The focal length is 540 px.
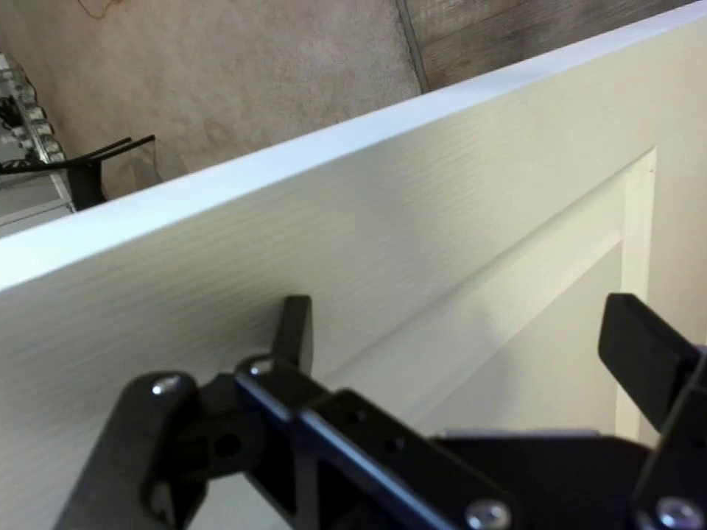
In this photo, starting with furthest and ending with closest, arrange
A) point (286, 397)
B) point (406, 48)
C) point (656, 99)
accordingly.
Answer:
point (406, 48) > point (656, 99) > point (286, 397)

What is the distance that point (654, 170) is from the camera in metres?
0.29

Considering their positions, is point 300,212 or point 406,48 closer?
point 300,212

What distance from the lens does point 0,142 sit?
4.23 meters

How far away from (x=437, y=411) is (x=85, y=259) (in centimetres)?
14.8

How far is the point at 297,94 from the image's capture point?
2.17m

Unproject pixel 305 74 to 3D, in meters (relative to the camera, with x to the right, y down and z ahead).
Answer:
(-0.183, -0.735, 2.088)

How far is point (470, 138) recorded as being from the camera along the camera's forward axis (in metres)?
0.19

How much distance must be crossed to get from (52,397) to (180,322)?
0.03 m

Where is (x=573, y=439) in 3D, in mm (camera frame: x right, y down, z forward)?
(39, 31, 96)

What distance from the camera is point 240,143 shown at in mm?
2615

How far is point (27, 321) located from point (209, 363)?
4.5 cm

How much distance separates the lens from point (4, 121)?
416.4 cm

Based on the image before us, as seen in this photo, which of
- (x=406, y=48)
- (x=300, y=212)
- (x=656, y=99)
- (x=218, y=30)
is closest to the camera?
(x=300, y=212)

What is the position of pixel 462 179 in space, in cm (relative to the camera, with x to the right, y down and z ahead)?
(3.9, -3.0, 19.1)

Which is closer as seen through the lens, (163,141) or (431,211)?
(431,211)

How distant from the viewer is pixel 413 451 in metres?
0.08

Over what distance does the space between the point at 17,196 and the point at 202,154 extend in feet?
8.04

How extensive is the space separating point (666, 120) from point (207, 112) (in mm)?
2663

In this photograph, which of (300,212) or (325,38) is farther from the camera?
(325,38)

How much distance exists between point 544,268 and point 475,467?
0.568ft

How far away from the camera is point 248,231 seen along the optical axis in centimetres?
14.3

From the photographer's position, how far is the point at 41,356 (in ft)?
0.39
